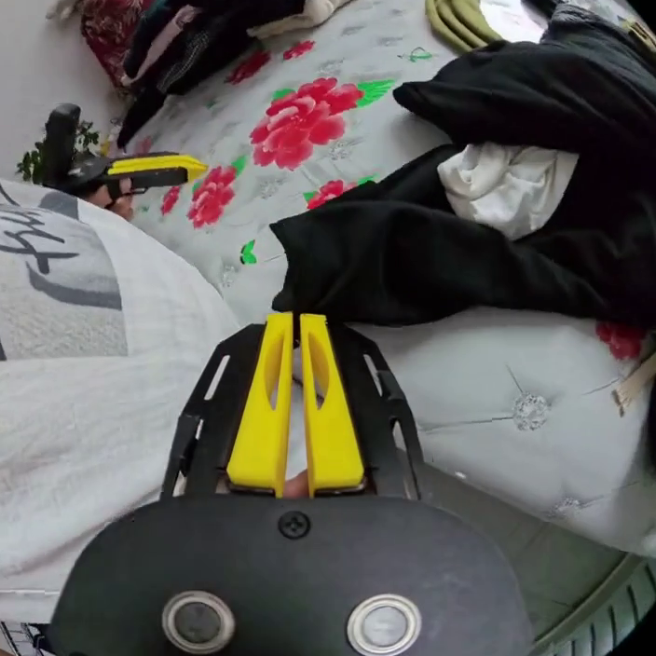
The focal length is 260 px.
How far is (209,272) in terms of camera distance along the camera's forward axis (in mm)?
444

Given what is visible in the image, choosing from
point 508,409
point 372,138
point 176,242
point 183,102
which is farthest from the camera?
point 183,102

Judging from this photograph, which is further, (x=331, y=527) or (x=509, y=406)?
(x=509, y=406)

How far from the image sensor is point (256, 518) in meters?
0.044

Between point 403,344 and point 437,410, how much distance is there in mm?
83

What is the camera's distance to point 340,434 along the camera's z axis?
0.070 meters

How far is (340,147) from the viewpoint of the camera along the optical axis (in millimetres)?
357

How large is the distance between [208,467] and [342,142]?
1.472ft

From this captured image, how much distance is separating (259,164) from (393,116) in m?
0.257

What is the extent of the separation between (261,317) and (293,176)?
9.41 inches

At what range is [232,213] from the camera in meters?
0.438

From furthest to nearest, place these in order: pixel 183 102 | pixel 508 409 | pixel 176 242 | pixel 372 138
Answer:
pixel 183 102 > pixel 176 242 > pixel 372 138 > pixel 508 409

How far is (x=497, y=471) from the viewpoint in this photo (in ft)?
0.773

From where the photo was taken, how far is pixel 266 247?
15.42 inches

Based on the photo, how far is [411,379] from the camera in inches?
11.40

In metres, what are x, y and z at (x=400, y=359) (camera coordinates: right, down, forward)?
(0.083, 0.035, 0.298)

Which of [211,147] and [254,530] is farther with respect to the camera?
[211,147]

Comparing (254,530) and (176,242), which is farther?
(176,242)

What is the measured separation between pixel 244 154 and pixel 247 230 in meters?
0.197

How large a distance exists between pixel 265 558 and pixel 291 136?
0.542m

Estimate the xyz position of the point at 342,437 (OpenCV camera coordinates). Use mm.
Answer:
(5, 30, 69)

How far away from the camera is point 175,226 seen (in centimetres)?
51.7

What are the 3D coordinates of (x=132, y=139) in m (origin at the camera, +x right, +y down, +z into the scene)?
(-0.916, -0.944, 0.847)
